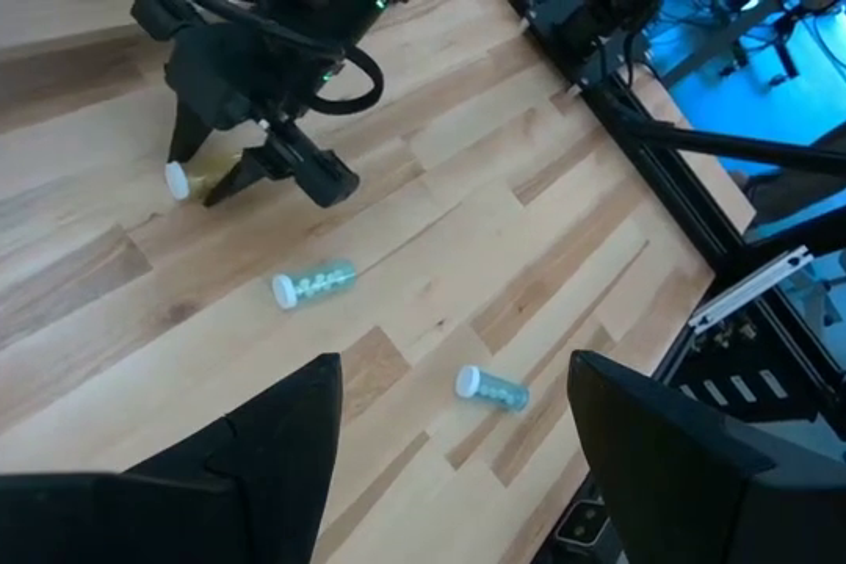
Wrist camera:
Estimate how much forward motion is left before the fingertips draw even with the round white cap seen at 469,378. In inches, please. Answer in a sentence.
Ignoring sideways offset, the round white cap seen at 469,378 is ahead of the fingertips along the approach axis by 11.0 in.
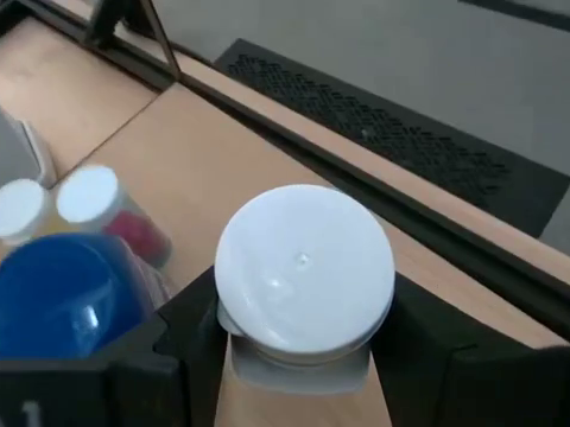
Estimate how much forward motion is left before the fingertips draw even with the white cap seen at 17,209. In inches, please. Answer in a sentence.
Ignoring sideways offset, the white cap seen at 17,209 is ahead of the fingertips along the approach axis by 2.0 in.
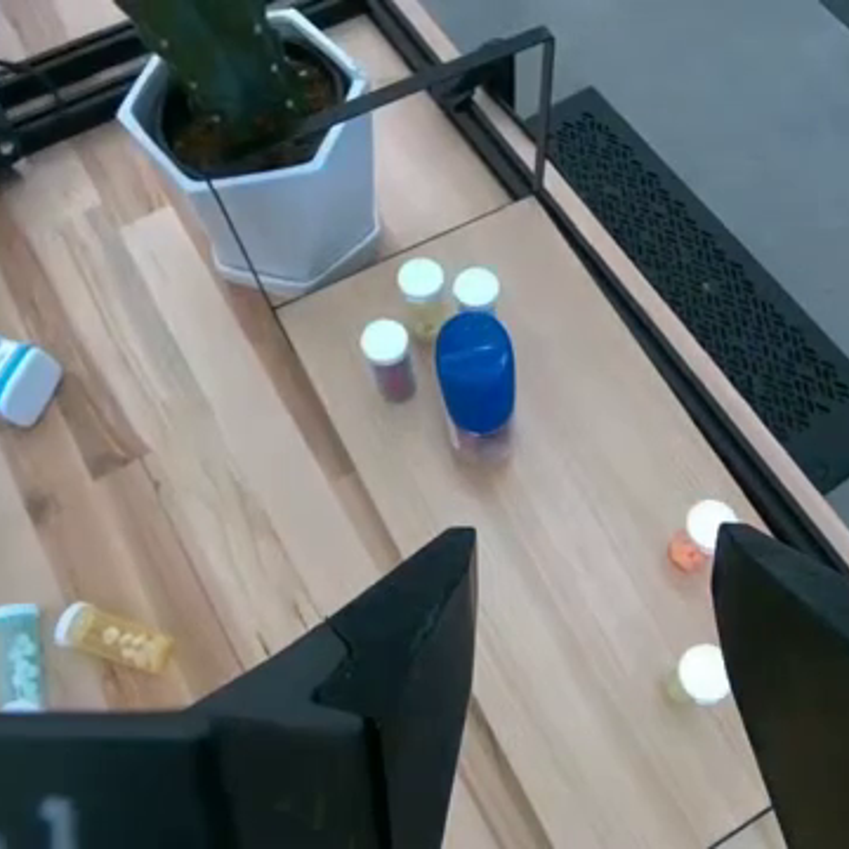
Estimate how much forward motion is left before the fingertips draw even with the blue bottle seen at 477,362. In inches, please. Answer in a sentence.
Ignoring sideways offset, the blue bottle seen at 477,362 is ahead of the fingertips along the approach axis by 11.1 in.
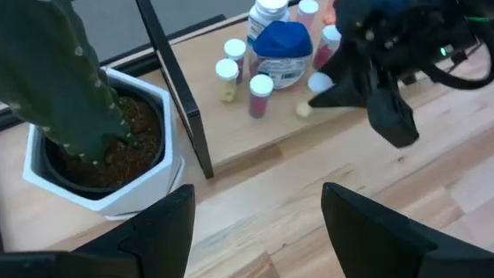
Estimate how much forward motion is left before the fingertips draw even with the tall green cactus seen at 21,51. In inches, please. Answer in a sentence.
Ignoring sideways offset, the tall green cactus seen at 21,51 is ahead of the fingertips along the approach axis by 1.2 in.
